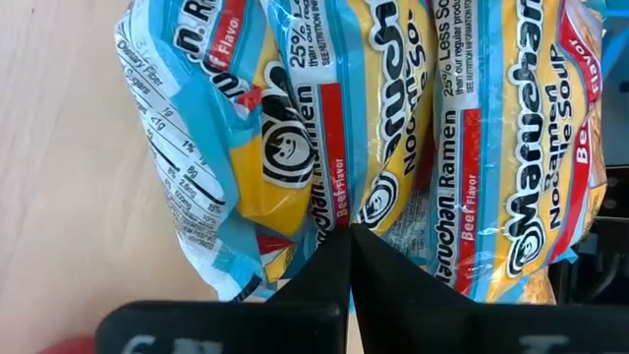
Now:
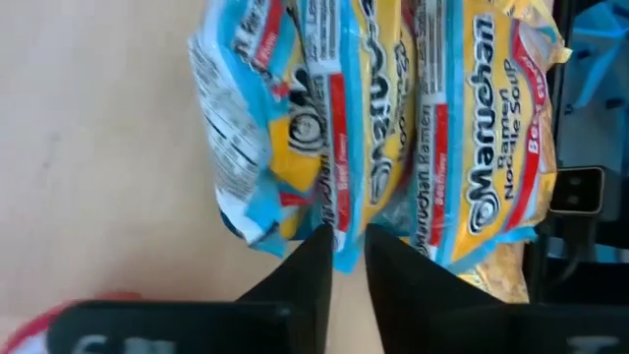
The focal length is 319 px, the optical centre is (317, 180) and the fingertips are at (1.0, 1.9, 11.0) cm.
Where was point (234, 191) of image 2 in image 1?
[195, 236]
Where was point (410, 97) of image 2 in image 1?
[425, 96]
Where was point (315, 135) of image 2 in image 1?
[304, 156]
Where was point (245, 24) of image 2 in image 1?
[191, 5]
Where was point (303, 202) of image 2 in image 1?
[291, 243]
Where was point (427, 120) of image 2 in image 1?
[451, 130]
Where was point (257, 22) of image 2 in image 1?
[209, 2]
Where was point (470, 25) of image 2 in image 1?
[511, 0]
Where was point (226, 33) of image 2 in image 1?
[164, 21]
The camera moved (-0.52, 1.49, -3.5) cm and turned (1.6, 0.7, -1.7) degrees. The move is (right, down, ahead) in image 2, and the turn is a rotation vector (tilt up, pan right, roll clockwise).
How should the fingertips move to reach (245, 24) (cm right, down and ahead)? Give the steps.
Match in image 1: (191, 5)
Lens distortion: small
Without the rotation = (191, 5) rotated by (-1.6, -0.7, 1.7) degrees = (193, 12)
Parallax in x = 193 − 245 = -52 px
Pixels from centre = 193 − 317 = -124 px
Depth = (focal length × move right − pixels from centre × move ahead) ÷ parallax = (319 × (-0.52) − (-124) × (-3.5)) ÷ (-52) = (-165.88 − 434) ÷ (-52) = -599.88 ÷ (-52) = 11.5 cm
Right of the camera = (x − centre x) × depth ÷ focal length = (245 − 317) × 11.5 ÷ 319 = -2.6 cm
Down from the camera = (y − centre y) × depth ÷ focal length = (24 − 180) × 11.5 ÷ 319 = -5.6 cm
From the fingertips = (right, down, depth) − fingertips = (-2.6, -5.6, 11.5) − (1.0, 1.9, 11.0) = (-3.6, -7.5, 0.5) cm
Would closing now pinch that exact spot? no
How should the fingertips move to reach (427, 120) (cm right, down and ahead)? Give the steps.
Match in image 1: (451, 130)
Lens distortion: small
Without the rotation = (451, 130) rotated by (-1.6, -0.7, 1.7) degrees = (447, 143)
Parallax in y = 143 − 120 = 23 px
Pixels from centre = 143 − 180 = -37 px
Depth = (focal length × move down − pixels from centre × move ahead) ÷ parallax = (319 × 1.49 − (-37) × (-3.5)) ÷ 23 = (475.31 − 129.5) ÷ 23 = 345.81 ÷ 23 = 15.0 cm
Right of the camera = (x − centre x) × depth ÷ focal length = (427 − 317) × 15.0 ÷ 319 = 5.2 cm
Down from the camera = (y − centre y) × depth ÷ focal length = (120 − 180) × 15.0 ÷ 319 = -2.8 cm
From the fingertips = (right, down, depth) − fingertips = (5.2, -2.8, 15.0) − (1.0, 1.9, 11.0) = (4.2, -4.7, 4.0) cm
Would closing now pinch that exact spot? no
